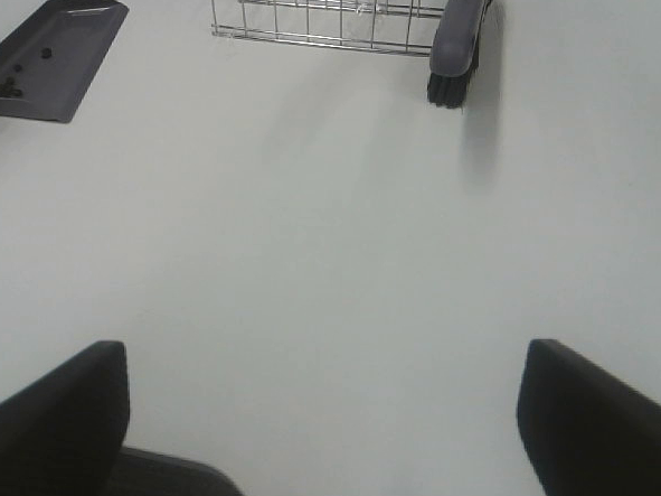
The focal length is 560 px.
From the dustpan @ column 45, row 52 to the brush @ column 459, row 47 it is 17.2 inches.
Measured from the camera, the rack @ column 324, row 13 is 25.1 inches away.
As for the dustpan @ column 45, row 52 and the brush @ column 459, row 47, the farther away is the dustpan.
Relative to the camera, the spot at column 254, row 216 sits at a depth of 17.4 inches.
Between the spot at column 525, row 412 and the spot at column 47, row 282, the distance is 14.7 inches.
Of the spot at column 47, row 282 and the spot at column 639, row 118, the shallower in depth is the spot at column 47, row 282.
